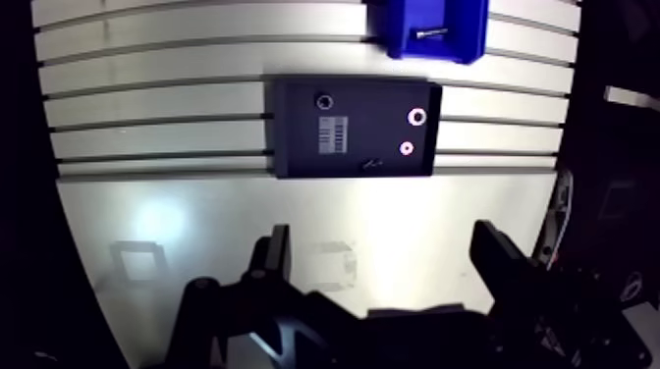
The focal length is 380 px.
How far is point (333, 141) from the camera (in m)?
0.489
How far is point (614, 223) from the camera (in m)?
1.814
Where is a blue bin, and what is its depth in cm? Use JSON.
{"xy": [459, 50], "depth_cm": 42.1}
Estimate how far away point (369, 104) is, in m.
0.470
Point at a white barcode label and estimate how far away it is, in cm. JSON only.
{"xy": [333, 125], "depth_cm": 48.0}
